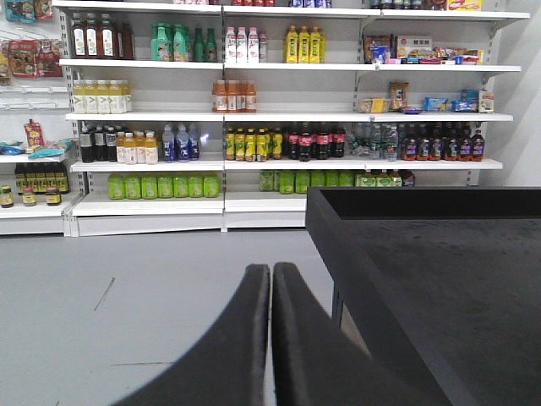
I want to know how far the spot at <287, 343> is from the camera. Reply in plain English.
Answer:
The spot at <287, 343> is at a depth of 8 cm.
I want to know how far the spot at <330, 56> is from the camera. Reply in plain English.
Answer:
The spot at <330, 56> is at a depth of 268 cm.
I want to know how far the spot at <444, 106> is from the camera. Reply in plain English.
Answer:
The spot at <444, 106> is at a depth of 275 cm.
I want to know how far the spot at <183, 182> is from the camera. Reply in plain English.
Answer:
The spot at <183, 182> is at a depth of 263 cm.
I want to know how far the spot at <357, 157> is from the camera. Reply in plain English.
Answer:
The spot at <357, 157> is at a depth of 278 cm.
I want to know how far the spot at <477, 60> is from the camera. Reply in plain English.
Answer:
The spot at <477, 60> is at a depth of 250 cm.
What's the z-distance of the spot at <119, 135> from the camera? Reply in plain English.
Answer:
From the look of it, the spot at <119, 135> is 244 cm from the camera.
